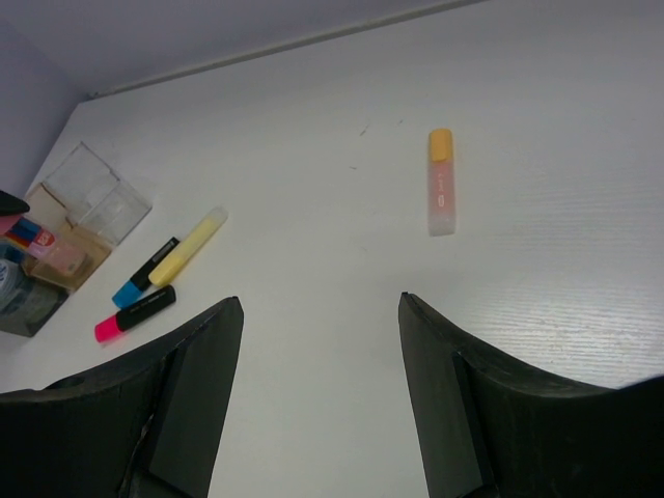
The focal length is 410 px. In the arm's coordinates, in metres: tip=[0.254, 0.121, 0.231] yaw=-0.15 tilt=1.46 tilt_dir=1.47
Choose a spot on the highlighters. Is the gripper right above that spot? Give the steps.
Highlighters: pixel (187, 246)
Where the gripper would land: (434, 414)
Offset right in the image: about -0.259 m
Offset up in the image: about 0.206 m
Image right, in the arm's axes = (cos(yaw), sin(yaw)) = (cos(-0.15), sin(-0.15)) = (0.989, -0.149)
Image up, in the arm's axes = (-sin(yaw), cos(yaw)) = (0.149, 0.989)
Move = offset right * image right + offset up * image up = -0.259 * (0.989, -0.149) + 0.206 * (0.149, 0.989) = (-0.225, 0.242) m
New position = tip + move = (0.254, 0.121) + (-0.225, 0.242) = (0.029, 0.363) m
Distance to move = sqrt((-0.225)^2 + 0.242^2) = 0.330 m
Lined up (within 0.02 m)? 0.330 >= 0.02, so no
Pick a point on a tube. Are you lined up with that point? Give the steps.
Tube: pixel (441, 182)
Where the gripper would land: (434, 414)
Offset right in the image: about 0.039 m
Offset up in the image: about 0.203 m
Image right, in the arm's axes = (cos(yaw), sin(yaw)) = (cos(-0.15), sin(-0.15)) = (0.989, -0.149)
Image up, in the arm's axes = (-sin(yaw), cos(yaw)) = (0.149, 0.989)
Move = offset right * image right + offset up * image up = 0.039 * (0.989, -0.149) + 0.203 * (0.149, 0.989) = (0.069, 0.195) m
New position = tip + move = (0.254, 0.121) + (0.069, 0.195) = (0.323, 0.316) m
Distance to move = sqrt(0.069^2 + 0.195^2) = 0.207 m
Lined up (within 0.02 m)? 0.207 >= 0.02, so no
